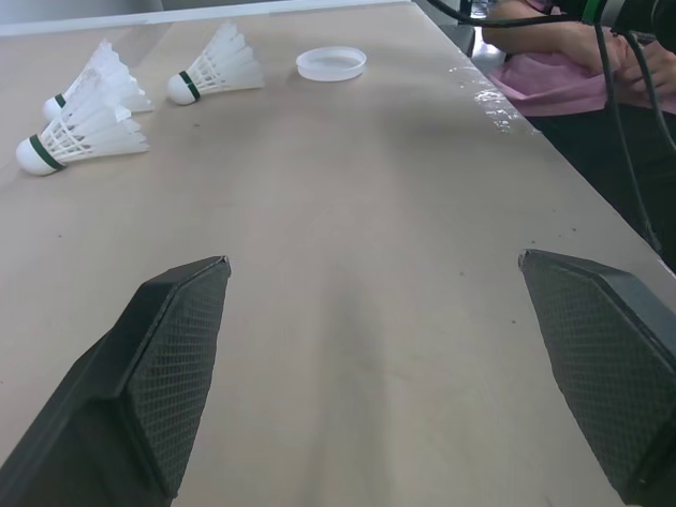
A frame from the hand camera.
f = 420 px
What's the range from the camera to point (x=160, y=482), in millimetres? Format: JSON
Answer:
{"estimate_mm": 64}
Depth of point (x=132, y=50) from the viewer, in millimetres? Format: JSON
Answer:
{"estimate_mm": 518}
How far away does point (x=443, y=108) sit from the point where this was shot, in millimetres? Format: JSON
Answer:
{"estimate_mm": 352}
